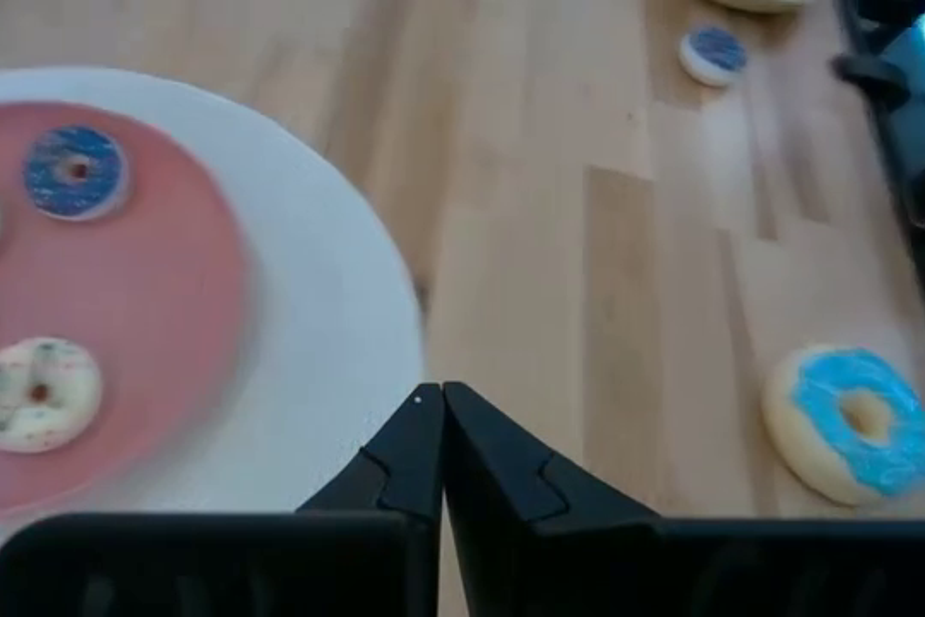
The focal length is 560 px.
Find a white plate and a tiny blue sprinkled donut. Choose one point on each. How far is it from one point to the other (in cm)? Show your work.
White plate: pixel (331, 371), depth ≈ 26.9 cm
Tiny blue sprinkled donut: pixel (76, 161), depth ≈ 26.8 cm
Offset in the image plane ≈ 16.1 cm
Depth offset = 26.9 − 26.8 = 0.1 cm
Total distance = √(offset in the image plane² + depth offset²) = √(16.1² + 0.1²) = 16.1 cm
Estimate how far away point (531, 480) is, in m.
0.067
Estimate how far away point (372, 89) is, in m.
0.354
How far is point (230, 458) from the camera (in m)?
0.244
